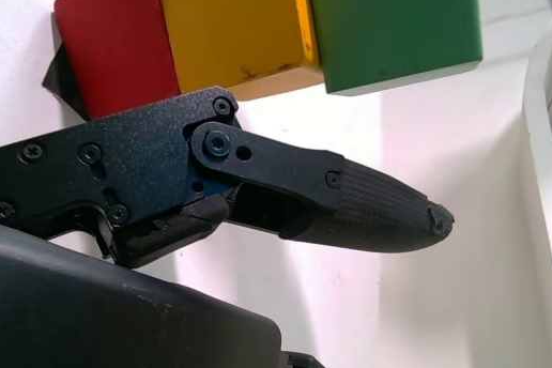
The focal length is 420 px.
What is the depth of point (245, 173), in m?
0.087
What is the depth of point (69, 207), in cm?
7.7
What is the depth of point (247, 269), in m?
0.276
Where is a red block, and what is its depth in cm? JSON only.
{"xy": [110, 19], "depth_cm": 15.1}
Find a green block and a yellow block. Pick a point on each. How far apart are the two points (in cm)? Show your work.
Green block: pixel (398, 23), depth: about 12.8 cm
Yellow block: pixel (239, 15), depth: about 13.4 cm
Gap across the image: about 4.9 cm
Depth gap = 13.4 - 12.8 = 0.6 cm
Distance = sqrt(gap across the image^2 + depth gap^2) = sqrt(4.9^2 + 0.6^2) = 4.9 cm
